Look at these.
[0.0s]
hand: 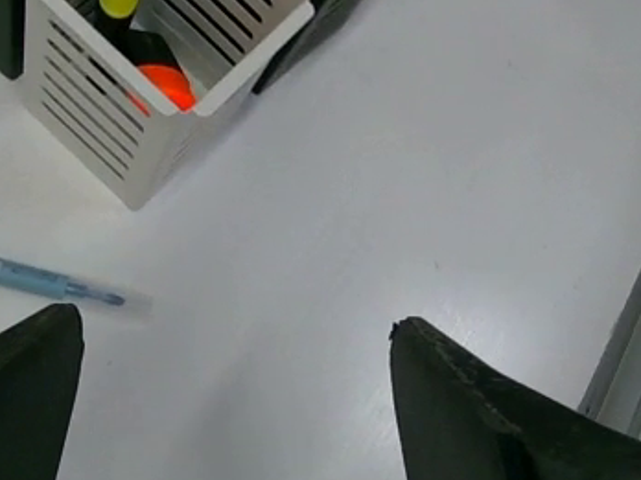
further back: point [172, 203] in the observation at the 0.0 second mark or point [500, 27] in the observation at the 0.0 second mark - point [500, 27] in the observation at the 0.0 second mark
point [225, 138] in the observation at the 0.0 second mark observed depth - 36.5 cm
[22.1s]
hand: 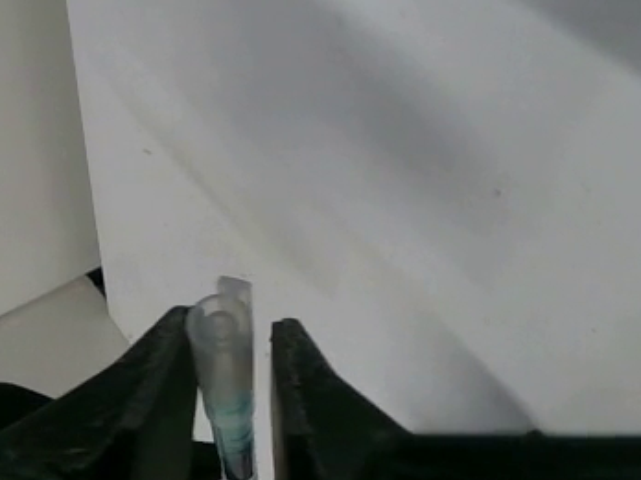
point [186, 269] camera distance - 58.1 cm
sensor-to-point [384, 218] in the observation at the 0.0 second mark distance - 38.8 cm
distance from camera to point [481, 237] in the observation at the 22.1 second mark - 29.5 cm
